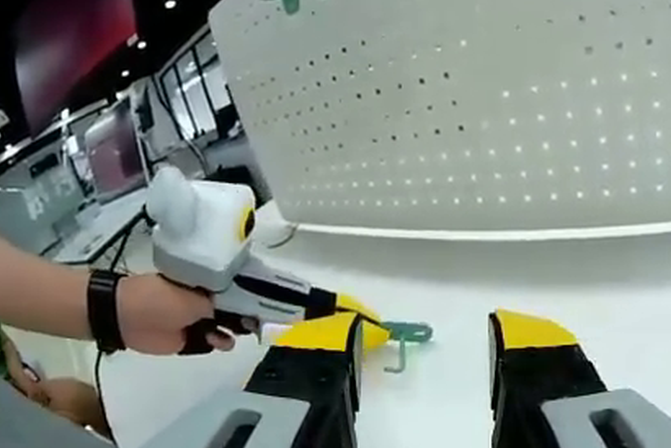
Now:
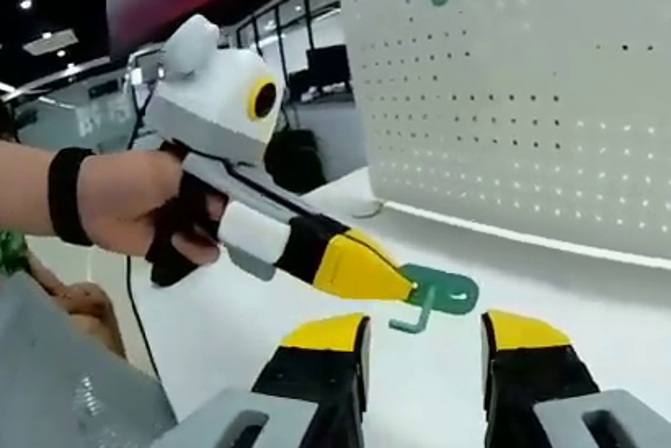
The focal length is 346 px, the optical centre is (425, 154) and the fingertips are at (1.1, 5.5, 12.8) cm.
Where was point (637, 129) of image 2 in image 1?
[548, 89]
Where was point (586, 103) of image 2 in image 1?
[484, 74]
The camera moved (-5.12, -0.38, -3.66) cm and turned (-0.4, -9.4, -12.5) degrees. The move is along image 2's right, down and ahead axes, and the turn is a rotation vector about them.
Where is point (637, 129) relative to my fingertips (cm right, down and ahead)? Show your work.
Match in image 1: (548, 89)
Lens distortion: too large to triangulate
Estimated depth ≈ 29.1 cm
Right of the camera ≈ 20.7 cm
Down from the camera ≈ -2.4 cm
From the fingertips = (right, down, depth) - fingertips = (20.7, -2.4, 29.1) - (1.1, 5.5, 12.8) = (19.6, -7.9, 16.3) cm
Would the fingertips close on that exact spot? no
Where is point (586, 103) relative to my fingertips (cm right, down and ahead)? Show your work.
Match in image 1: (484, 74)
Lens distortion: too large to triangulate
Estimated depth ≈ 31.8 cm
Right of the camera ≈ 16.2 cm
Down from the camera ≈ -5.1 cm
From the fingertips = (right, down, depth) - fingertips = (16.2, -5.1, 31.8) - (1.1, 5.5, 12.8) = (15.1, -10.6, 19.0) cm
Would the fingertips close on that exact spot? no
